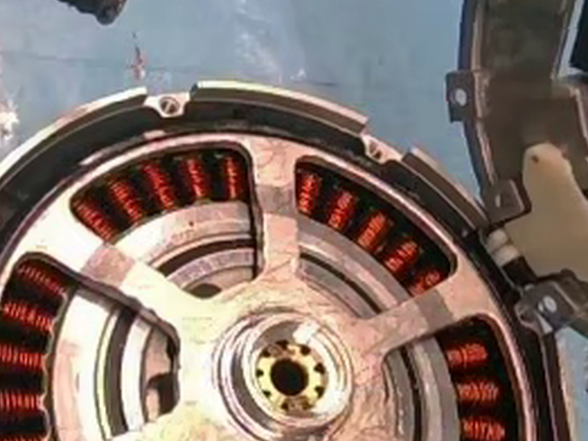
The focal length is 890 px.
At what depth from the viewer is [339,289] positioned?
132 mm

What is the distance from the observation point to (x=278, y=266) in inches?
5.01

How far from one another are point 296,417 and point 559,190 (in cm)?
4.9

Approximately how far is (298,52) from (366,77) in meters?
0.017

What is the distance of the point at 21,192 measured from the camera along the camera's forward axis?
0.399 ft

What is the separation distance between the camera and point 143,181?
5.07 inches

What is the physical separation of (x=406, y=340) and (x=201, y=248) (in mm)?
32

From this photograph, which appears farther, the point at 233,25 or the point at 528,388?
the point at 233,25

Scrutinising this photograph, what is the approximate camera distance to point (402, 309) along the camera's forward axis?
0.429ft

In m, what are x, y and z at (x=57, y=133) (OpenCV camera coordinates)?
(-0.033, -0.012, 0.123)

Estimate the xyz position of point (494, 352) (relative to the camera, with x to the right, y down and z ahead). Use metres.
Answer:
(0.029, 0.020, 0.134)

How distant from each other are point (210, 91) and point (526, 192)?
48mm

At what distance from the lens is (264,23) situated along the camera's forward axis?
0.204 meters

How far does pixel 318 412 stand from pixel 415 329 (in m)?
0.020

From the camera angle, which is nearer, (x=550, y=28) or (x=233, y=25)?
(x=550, y=28)

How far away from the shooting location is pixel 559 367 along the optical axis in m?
0.132

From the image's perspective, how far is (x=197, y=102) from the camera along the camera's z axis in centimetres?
13.2

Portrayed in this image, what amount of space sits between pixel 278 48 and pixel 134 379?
10.5cm

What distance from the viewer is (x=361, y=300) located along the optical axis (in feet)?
0.440

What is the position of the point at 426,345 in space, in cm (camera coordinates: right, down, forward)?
(1.9, 1.9, 13.3)
